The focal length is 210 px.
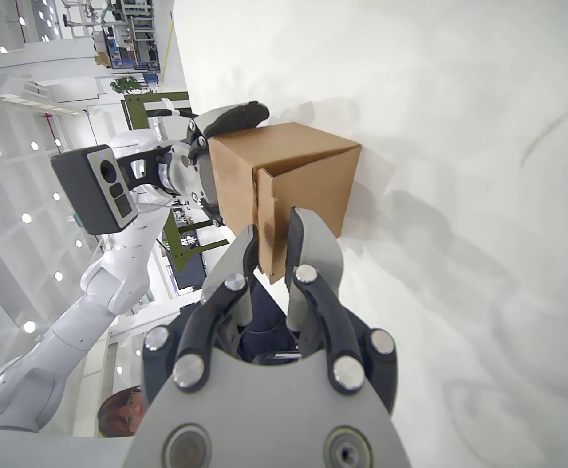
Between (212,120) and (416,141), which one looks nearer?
(416,141)

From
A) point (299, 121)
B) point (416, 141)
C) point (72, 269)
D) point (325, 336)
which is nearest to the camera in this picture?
point (325, 336)

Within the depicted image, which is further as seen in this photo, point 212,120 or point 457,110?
point 212,120

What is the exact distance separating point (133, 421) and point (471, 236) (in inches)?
45.30

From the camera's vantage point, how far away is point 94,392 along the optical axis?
3679 millimetres

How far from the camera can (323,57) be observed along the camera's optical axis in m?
0.144

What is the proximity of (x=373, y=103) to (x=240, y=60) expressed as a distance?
8.23 inches

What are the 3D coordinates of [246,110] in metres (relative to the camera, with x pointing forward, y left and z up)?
(0.157, 0.023, 0.086)

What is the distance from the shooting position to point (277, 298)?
0.401 m

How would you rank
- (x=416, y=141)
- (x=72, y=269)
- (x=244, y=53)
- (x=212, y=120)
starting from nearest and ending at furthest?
(x=416, y=141) → (x=212, y=120) → (x=244, y=53) → (x=72, y=269)

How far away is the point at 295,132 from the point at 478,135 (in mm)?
112

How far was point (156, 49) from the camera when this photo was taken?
4092mm

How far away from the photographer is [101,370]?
397.3 cm

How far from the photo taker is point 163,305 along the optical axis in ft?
18.361

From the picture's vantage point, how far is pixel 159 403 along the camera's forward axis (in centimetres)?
5.0

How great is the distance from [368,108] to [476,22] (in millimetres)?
62

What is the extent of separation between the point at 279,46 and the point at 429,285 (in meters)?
0.226

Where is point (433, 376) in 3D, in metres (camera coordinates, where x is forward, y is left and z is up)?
(0.136, -0.112, -0.108)

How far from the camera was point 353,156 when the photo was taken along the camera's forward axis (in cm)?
13.9

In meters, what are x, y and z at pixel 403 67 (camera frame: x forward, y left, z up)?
(0.101, -0.066, 0.081)

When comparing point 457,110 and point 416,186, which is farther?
point 416,186

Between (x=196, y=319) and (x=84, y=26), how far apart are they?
21.512 ft

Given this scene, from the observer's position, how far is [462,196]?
0.311 feet
